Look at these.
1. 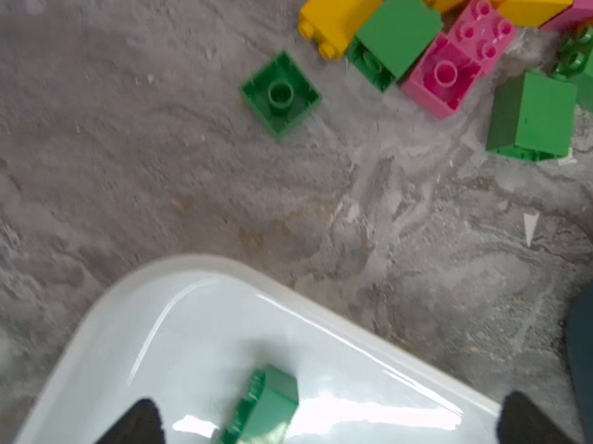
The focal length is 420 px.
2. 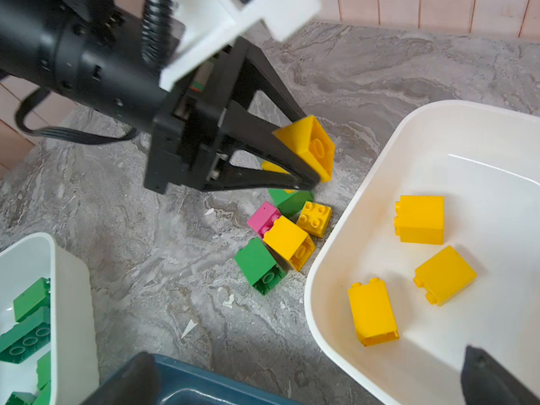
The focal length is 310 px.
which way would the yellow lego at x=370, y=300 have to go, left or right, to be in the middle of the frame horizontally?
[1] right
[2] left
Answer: [2] left
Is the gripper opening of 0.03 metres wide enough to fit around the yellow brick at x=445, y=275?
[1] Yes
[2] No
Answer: [2] No
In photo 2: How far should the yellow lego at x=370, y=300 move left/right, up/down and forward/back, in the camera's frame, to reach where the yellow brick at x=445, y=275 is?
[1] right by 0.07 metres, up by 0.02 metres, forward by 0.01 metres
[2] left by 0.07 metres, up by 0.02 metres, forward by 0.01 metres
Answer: [1] right by 0.07 metres, up by 0.02 metres, forward by 0.01 metres
